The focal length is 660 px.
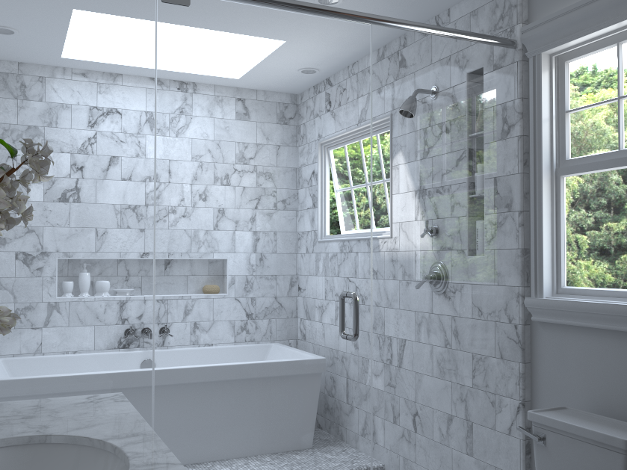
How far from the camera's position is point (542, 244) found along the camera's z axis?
8.95 ft

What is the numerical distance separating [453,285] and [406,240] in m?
0.63

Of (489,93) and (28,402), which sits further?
(489,93)

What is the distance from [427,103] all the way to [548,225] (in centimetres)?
409

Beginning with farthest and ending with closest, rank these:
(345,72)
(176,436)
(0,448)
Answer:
(345,72) → (176,436) → (0,448)

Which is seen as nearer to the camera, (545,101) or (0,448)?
(0,448)

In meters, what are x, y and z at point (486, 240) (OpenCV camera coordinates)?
(1.51, 0.05, 5.80)

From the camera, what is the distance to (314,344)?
622 centimetres

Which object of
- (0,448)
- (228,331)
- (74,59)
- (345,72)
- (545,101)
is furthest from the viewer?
(345,72)

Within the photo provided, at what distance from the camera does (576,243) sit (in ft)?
46.4

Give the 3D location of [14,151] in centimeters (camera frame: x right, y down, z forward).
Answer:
(-74, -21, 164)

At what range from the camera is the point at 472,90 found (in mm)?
6636

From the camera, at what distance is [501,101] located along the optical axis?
21.3ft

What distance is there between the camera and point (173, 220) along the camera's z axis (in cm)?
649

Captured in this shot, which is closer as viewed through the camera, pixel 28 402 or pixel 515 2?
pixel 28 402

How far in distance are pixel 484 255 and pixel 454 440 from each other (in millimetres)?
1591

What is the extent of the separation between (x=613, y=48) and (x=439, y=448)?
40.8 ft

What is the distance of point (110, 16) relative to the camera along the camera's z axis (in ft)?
23.4

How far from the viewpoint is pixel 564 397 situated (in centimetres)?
264

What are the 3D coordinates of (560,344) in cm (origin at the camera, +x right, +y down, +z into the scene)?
(100, 44, 267)

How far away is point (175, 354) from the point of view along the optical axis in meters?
5.89

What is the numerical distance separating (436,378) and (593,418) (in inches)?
118

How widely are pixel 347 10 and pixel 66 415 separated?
1.73 m
